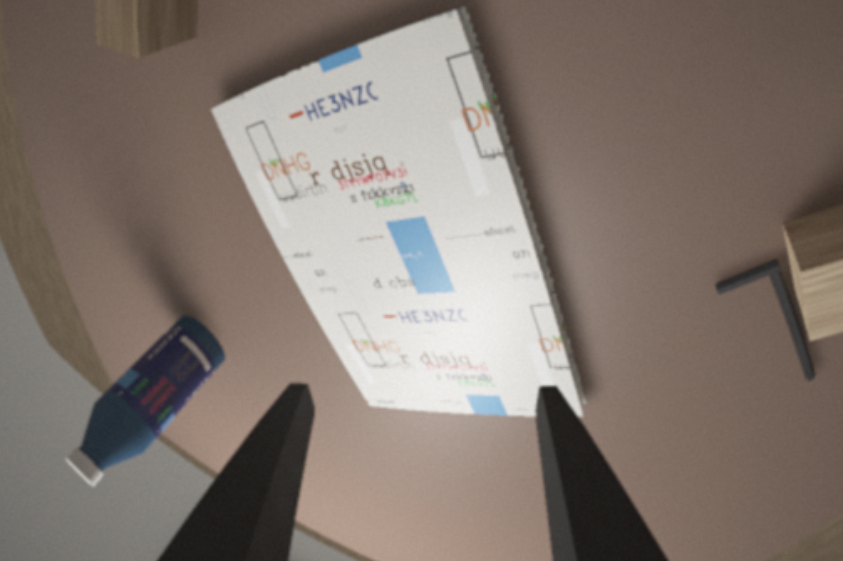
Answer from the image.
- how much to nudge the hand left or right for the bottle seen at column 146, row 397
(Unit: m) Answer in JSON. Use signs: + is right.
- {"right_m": -0.231}
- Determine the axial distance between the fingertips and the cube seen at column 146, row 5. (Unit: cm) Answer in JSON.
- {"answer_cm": 11.8}
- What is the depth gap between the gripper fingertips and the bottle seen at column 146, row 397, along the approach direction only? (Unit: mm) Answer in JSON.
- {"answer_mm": 116}
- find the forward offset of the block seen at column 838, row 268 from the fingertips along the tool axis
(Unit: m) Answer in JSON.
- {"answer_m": 0.017}
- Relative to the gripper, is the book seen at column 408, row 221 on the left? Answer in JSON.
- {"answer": true}
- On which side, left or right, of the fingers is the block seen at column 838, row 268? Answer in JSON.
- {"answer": "right"}
